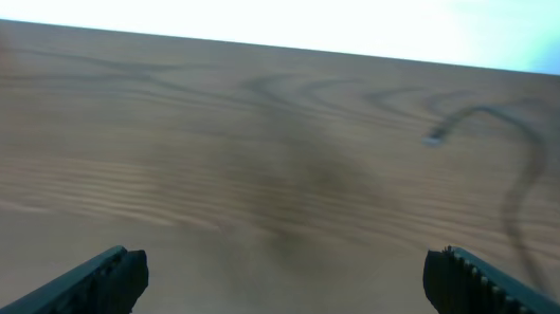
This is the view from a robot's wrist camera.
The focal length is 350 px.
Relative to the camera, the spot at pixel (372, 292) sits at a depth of 16.2 inches.
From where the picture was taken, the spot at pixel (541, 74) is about 24.2 inches away.
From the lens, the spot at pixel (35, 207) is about 17.7 inches away.
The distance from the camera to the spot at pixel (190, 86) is 22.3 inches.
